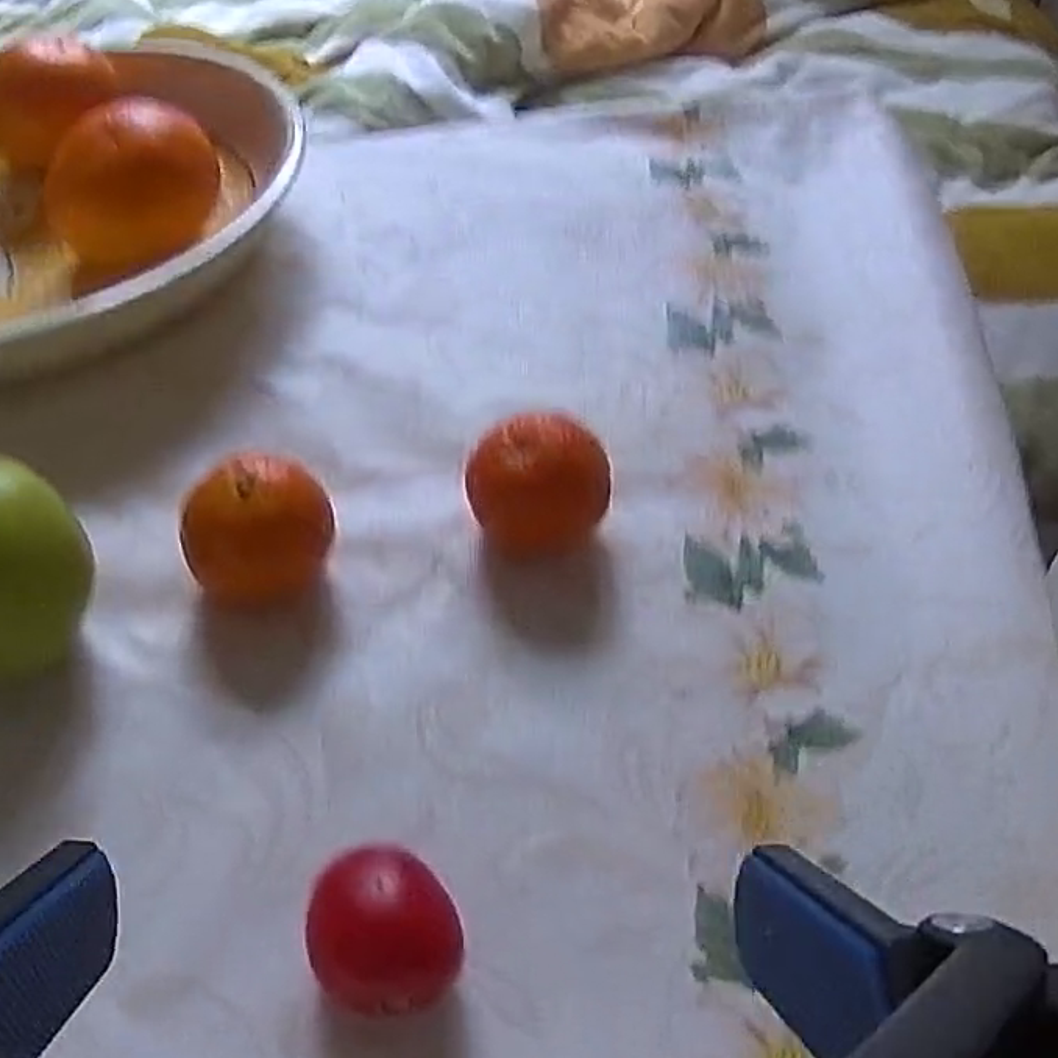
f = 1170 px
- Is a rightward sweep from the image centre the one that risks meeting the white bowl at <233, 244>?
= no
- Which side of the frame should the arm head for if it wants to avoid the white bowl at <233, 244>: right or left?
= right
